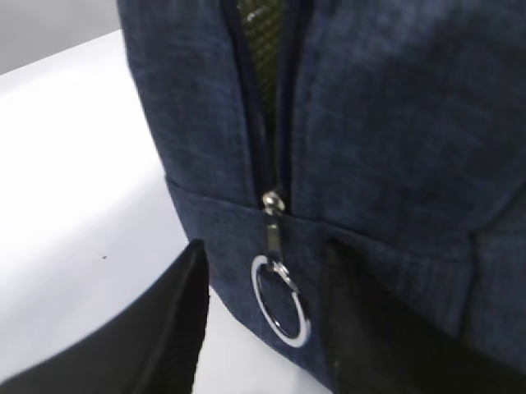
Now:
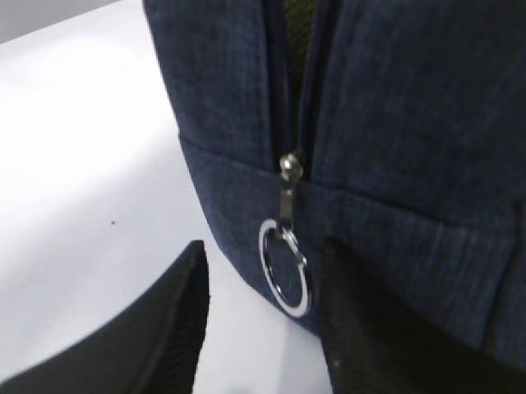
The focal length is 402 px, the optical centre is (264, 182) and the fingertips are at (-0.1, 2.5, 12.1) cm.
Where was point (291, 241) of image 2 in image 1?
[282, 272]
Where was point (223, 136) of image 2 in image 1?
[208, 178]
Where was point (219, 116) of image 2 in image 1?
[203, 160]
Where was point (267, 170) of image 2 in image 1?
[251, 207]
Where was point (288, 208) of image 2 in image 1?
[275, 241]
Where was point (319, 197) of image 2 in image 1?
[300, 229]
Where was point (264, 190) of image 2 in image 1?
[250, 226]
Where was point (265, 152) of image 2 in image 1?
[248, 190]
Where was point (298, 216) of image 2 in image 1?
[285, 248]
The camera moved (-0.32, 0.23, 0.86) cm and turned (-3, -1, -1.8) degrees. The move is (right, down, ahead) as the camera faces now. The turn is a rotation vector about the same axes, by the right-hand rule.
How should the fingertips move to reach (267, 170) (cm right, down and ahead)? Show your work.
Same point in image 1: (251, 207)
Lens distortion: small, but there's too little parallax to triangulate reliably
Estimated depth: about 11.3 cm
Right of the camera = (x - centre x) * depth / focal length = (267 - 264) * 11.3 / 402 = 0.1 cm
Down from the camera = (y - centre y) * depth / focal length = (170 - 182) * 11.3 / 402 = -0.3 cm
Offset = (right, down, depth) - fingertips = (0.1, -0.3, 11.3) - (-0.1, 2.5, 12.1) = (0.2, -2.8, -0.8) cm
Would closing now pinch that exact spot? no
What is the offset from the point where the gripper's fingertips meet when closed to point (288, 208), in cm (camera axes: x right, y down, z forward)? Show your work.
Same point in image 1: (275, 241)
Lens distortion: small, but there's too little parallax to triangulate reliably
Estimated depth: about 11.4 cm
Right of the camera = (x - centre x) * depth / focal length = (288 - 264) * 11.4 / 402 = 0.7 cm
Down from the camera = (y - centre y) * depth / focal length = (208 - 182) * 11.4 / 402 = 0.7 cm
Offset = (right, down, depth) - fingertips = (0.7, 0.7, 11.4) - (-0.1, 2.5, 12.1) = (0.8, -1.8, -0.7) cm
Would closing now pinch that exact spot? no
